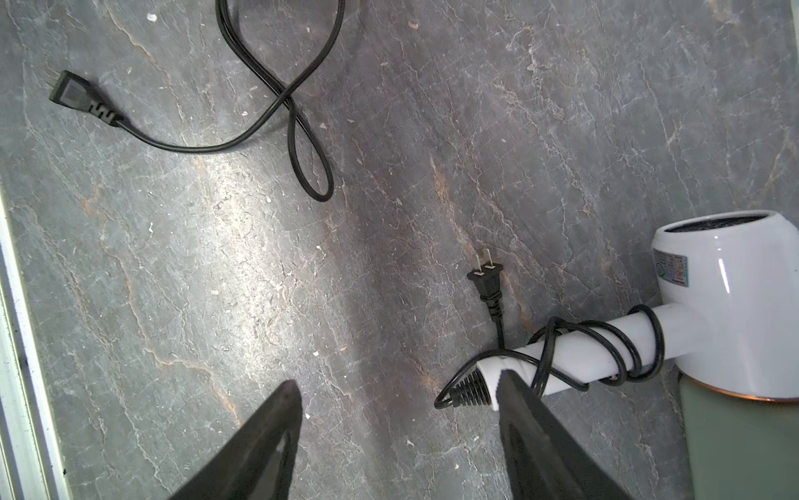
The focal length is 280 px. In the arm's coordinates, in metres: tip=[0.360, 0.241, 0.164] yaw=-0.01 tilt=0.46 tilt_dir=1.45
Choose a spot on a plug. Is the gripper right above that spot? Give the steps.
Plug: pixel (76, 94)
Going straight down, the gripper lands at: (385, 303)
Gap right in the image ≈ -0.250 m
Gap up in the image ≈ 0.157 m
Image right, in the arm's axes = (cos(yaw), sin(yaw)) = (cos(-0.01), sin(-0.01)) = (1.000, -0.010)
Image up, in the arm's axes = (-sin(yaw), cos(yaw)) = (0.010, 1.000)
Move = gap right * image right + gap up * image up = -0.250 * (1.000, -0.010) + 0.157 * (0.010, 1.000) = (-0.248, 0.160) m
Goal = tip + move = (0.360, 0.241) + (-0.248, 0.160) = (0.112, 0.401) m
Length of the move = sqrt((-0.248)^2 + 0.160^2) = 0.295 m
Lined up (within 0.02 m)? 0.295 >= 0.02, so no
